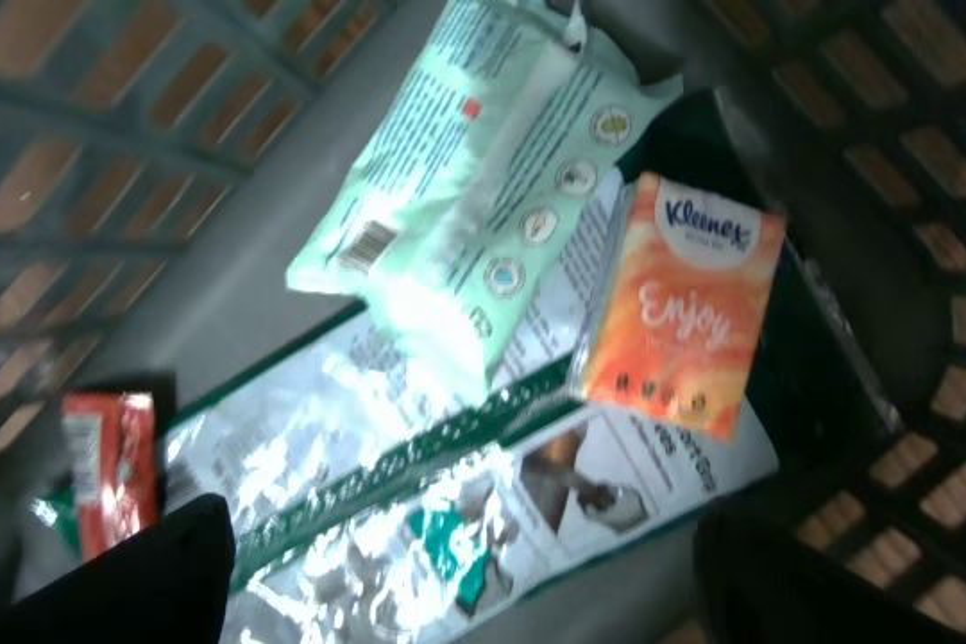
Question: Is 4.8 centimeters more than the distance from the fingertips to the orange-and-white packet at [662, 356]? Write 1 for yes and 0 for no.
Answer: 0

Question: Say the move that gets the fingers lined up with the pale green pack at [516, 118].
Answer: Right by 1.9 centimeters, up by 4.9 centimeters.

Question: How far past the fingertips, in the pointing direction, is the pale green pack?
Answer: 12.1 centimeters.

